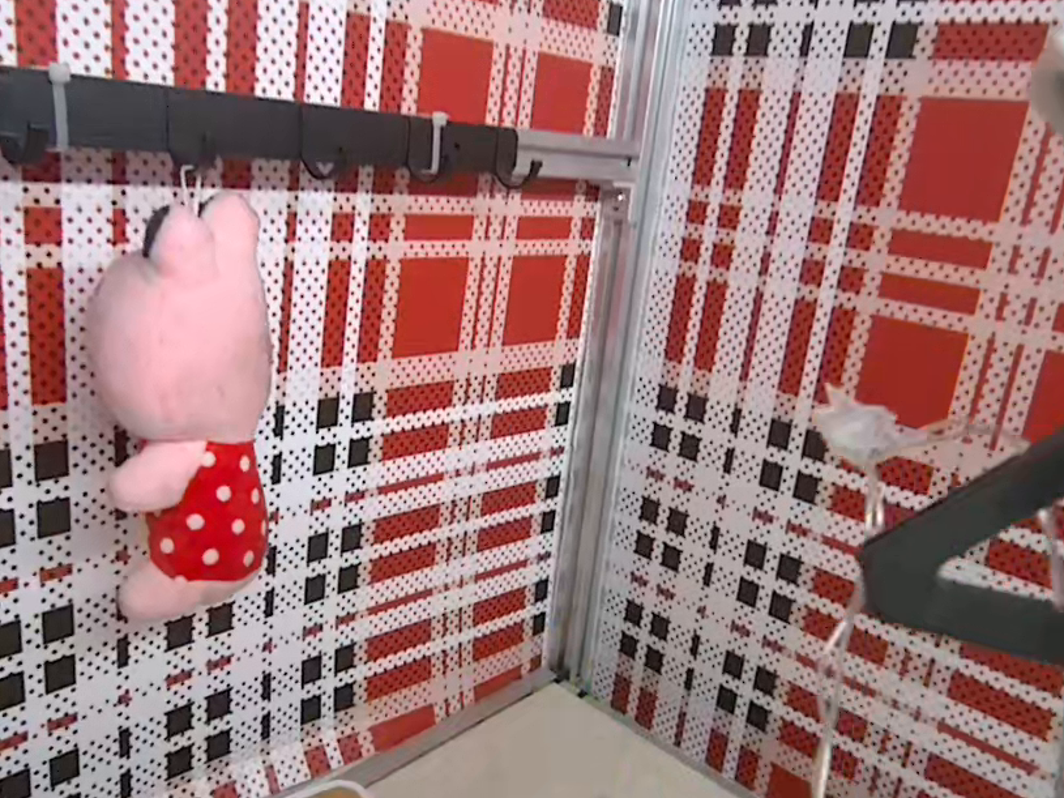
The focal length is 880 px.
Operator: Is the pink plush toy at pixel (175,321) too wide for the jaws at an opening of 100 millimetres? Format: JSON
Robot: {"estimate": false}
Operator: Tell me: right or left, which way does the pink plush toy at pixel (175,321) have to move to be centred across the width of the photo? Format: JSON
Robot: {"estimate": "right"}
